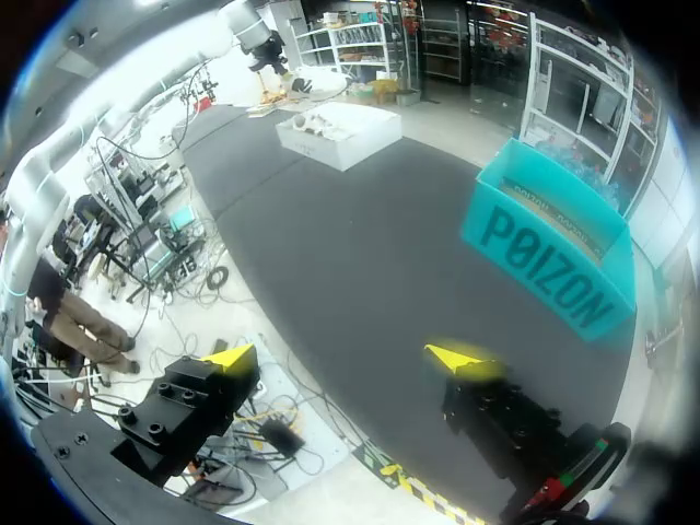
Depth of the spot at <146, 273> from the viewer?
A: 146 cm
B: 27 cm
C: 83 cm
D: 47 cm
A: 146 cm
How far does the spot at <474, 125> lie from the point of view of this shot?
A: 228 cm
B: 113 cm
A: 228 cm
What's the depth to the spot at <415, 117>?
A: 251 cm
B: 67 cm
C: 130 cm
A: 251 cm
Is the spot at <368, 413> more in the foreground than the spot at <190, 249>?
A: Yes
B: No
A: Yes
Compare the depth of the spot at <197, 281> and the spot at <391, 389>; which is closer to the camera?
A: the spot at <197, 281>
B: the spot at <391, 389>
B: the spot at <391, 389>
